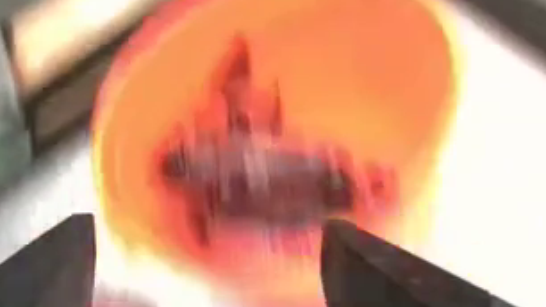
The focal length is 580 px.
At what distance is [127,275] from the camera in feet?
1.118

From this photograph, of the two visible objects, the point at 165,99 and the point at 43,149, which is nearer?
the point at 165,99

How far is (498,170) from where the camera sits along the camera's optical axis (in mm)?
310

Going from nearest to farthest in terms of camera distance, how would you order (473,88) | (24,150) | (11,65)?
(473,88) → (24,150) → (11,65)

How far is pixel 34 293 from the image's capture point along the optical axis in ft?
0.225

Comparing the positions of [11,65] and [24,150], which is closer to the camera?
[24,150]

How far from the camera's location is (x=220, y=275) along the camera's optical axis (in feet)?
0.703

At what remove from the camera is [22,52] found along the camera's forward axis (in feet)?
1.611

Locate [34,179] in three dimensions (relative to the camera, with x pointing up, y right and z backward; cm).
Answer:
(-2.0, -17.6, -40.6)

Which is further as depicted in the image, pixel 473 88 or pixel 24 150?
pixel 24 150

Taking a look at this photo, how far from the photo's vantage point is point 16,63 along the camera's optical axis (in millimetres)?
485

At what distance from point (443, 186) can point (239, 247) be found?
0.120m

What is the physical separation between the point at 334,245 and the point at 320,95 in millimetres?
215

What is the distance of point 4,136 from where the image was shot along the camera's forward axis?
40.5 centimetres

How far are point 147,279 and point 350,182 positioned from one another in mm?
154

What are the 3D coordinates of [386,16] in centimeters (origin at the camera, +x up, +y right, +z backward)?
(5.9, 4.7, -26.1)

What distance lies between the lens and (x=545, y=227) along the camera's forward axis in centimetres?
28.9

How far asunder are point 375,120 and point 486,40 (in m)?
0.090

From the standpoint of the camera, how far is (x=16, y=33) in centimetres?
51.2

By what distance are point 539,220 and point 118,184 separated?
192mm

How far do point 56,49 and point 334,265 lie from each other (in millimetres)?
436

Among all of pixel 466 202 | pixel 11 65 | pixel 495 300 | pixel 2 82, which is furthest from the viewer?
pixel 11 65

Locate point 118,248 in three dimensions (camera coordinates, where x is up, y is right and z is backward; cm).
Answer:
(-6.0, -9.6, -35.2)
